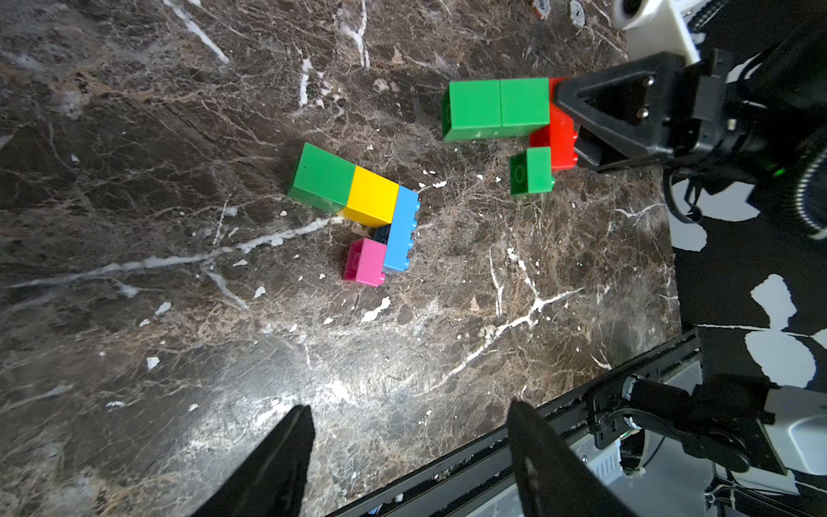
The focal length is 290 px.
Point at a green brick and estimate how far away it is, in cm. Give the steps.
Location: (323, 178)
Opposite edges: (295, 169), (350, 188)
Size in the image = √((350 − 295)² + (188 − 169)²) = 58 px
Actual size ≈ 3.9 cm
Distance = focal length × actual size / size in the image = 290 × 3.9 / 58 = 19.5 cm
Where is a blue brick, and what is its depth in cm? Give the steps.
Location: (400, 243)
Opposite edges: (395, 271), (409, 190)
Size in the image = √((409 − 395)² + (271 − 190)²) = 82 px
Actual size ≈ 6.4 cm
Distance = focal length × actual size / size in the image = 290 × 6.4 / 82 = 22.6 cm
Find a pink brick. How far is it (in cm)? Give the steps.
Location: (366, 257)
Opposite edges: (362, 283), (372, 240)
Size in the image = √((372 − 362)² + (283 − 240)²) = 44 px
Actual size ≈ 3.2 cm
Distance = focal length × actual size / size in the image = 290 × 3.2 / 44 = 21.1 cm
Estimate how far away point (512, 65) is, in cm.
36.7
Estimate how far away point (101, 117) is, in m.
0.175
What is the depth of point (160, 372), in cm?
17.9
